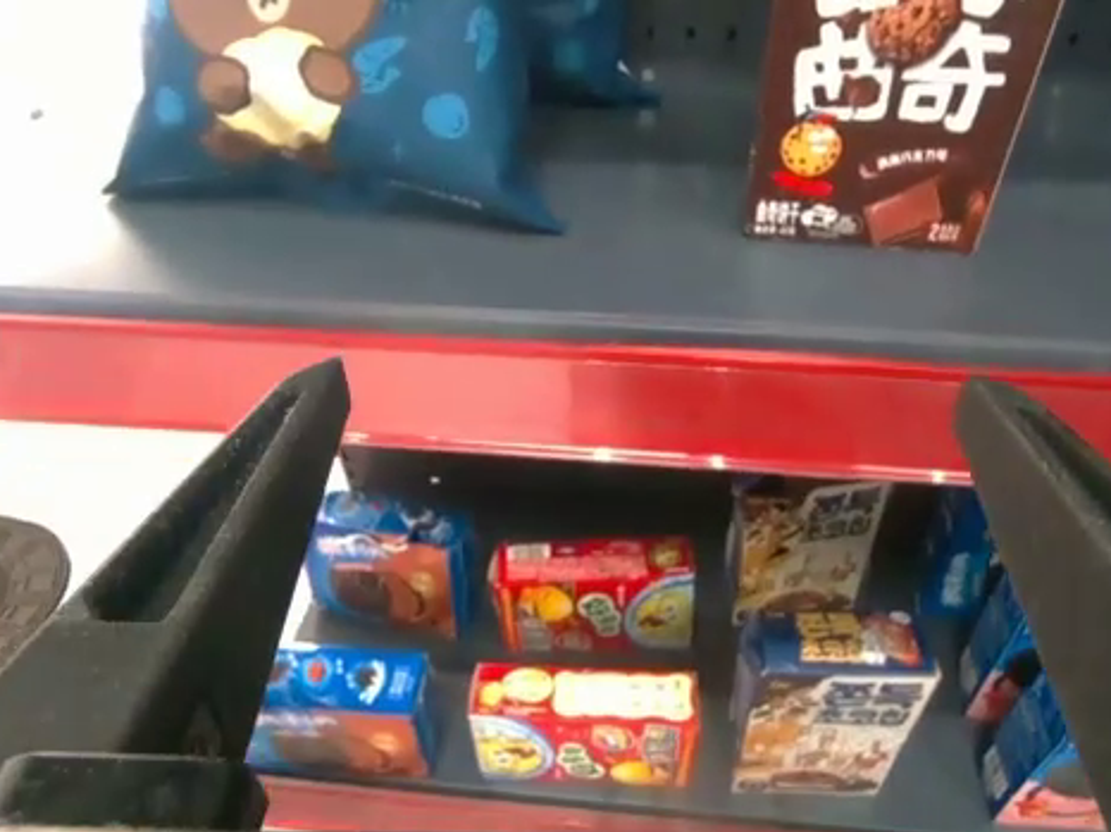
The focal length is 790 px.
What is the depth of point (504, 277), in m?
0.287
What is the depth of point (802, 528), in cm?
55.3
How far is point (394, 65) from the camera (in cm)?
27.0
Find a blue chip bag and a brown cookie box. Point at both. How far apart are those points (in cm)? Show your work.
Blue chip bag: pixel (337, 103), depth ≈ 27.5 cm
Brown cookie box: pixel (900, 75), depth ≈ 25.9 cm
Gap in the image plane ≈ 19.2 cm
Depth gap = 27.5 - 25.9 = 1.6 cm
Straight-line distance = sqrt(gap in the image plane^2 + depth gap^2) = sqrt(19.2^2 + 1.6^2) = 19.3 cm
